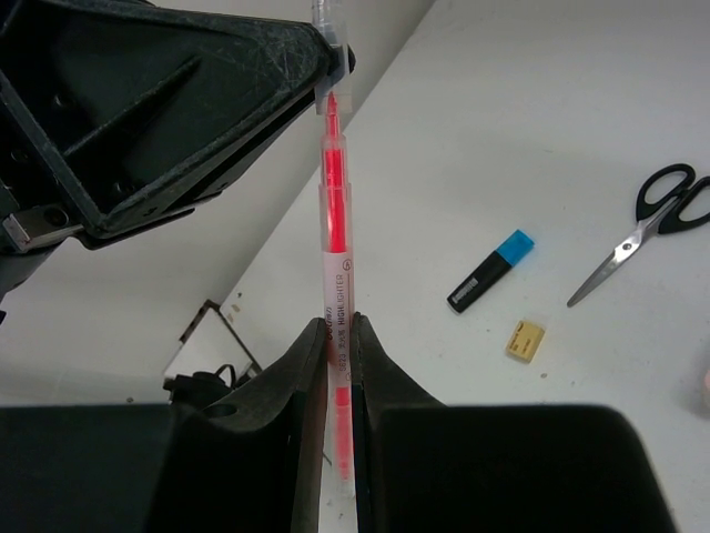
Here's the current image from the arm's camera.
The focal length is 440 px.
measured depth of the blue-capped black marker seen at x=490, y=270 (metres):
0.449
3D distance between the surface at x=137, y=79 and the blue-capped black marker seen at x=490, y=270 (metres):
0.386
the surface at x=367, y=71 observed depth (metres):
0.810
